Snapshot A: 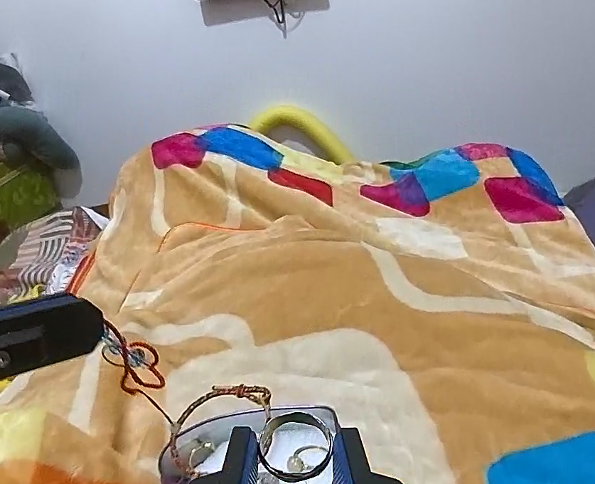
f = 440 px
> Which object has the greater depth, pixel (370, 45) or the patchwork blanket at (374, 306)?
Pixel (370, 45) is deeper.
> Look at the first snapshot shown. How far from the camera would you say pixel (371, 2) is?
Somewhere near 48.6 inches.
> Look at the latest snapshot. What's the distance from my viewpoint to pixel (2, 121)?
About 53.6 inches.
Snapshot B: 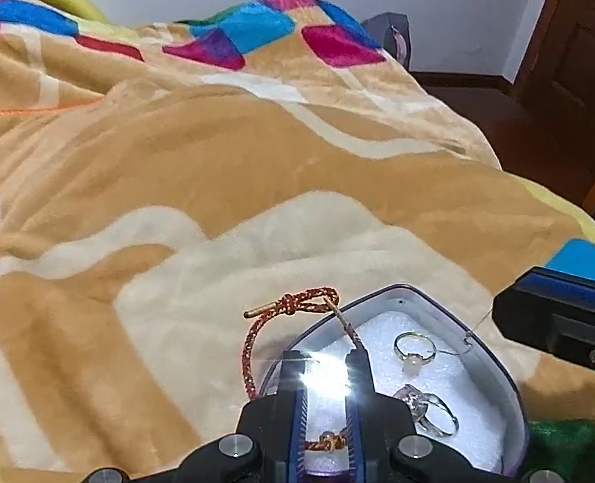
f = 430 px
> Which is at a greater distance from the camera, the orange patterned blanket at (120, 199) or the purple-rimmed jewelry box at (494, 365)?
The orange patterned blanket is deeper.
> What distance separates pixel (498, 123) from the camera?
Looks like 67.9 inches.
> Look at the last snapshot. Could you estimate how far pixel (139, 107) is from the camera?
Roughly 10.7 inches from the viewpoint.
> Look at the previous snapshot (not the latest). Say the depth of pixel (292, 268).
I'd estimate 14.6 inches.
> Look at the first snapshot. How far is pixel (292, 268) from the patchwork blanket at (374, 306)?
My estimate is 3.1 inches.
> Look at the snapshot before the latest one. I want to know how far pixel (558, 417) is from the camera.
8.5 inches from the camera.
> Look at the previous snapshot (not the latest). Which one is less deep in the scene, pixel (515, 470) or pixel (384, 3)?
Going with pixel (515, 470).
